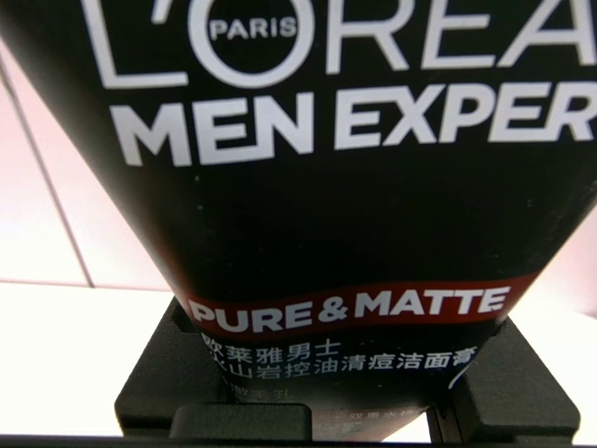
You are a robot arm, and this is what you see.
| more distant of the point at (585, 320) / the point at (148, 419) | the point at (585, 320) |
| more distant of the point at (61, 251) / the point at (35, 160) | the point at (61, 251) |
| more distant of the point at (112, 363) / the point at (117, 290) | the point at (117, 290) |
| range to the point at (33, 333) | 11.4in |
